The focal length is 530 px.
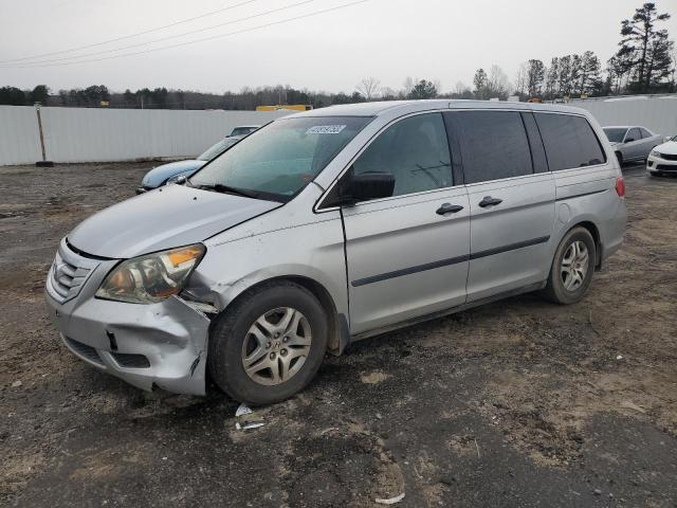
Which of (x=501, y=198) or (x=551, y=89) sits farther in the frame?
(x=551, y=89)

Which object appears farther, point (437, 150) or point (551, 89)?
point (551, 89)

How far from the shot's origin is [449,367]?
12.5ft

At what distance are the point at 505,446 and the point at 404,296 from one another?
119cm

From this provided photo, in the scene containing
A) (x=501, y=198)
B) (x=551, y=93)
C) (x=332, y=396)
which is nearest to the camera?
(x=332, y=396)

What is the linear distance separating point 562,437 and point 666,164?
15.4 m

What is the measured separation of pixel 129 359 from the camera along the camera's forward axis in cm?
296

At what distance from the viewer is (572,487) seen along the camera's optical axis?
8.45ft

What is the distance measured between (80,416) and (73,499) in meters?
0.77

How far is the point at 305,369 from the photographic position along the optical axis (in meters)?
3.36

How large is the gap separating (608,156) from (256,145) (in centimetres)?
341

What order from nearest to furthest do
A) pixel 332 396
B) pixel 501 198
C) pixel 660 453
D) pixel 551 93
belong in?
pixel 660 453
pixel 332 396
pixel 501 198
pixel 551 93

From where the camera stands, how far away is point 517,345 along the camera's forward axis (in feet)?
13.9

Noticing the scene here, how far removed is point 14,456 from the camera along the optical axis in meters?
2.82

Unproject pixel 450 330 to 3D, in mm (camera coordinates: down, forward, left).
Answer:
(649, 4496, -944)

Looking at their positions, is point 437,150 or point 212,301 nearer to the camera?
point 212,301

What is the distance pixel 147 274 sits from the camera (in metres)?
2.91

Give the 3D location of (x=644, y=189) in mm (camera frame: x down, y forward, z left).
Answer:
(-1639, 13617, -7845)

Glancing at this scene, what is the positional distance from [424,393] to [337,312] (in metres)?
0.77

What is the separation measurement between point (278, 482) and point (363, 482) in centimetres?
42

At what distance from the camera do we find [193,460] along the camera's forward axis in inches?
109

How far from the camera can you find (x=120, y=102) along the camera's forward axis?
57.3 meters

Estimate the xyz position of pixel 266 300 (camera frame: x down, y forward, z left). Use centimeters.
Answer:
(26, 305, 42)
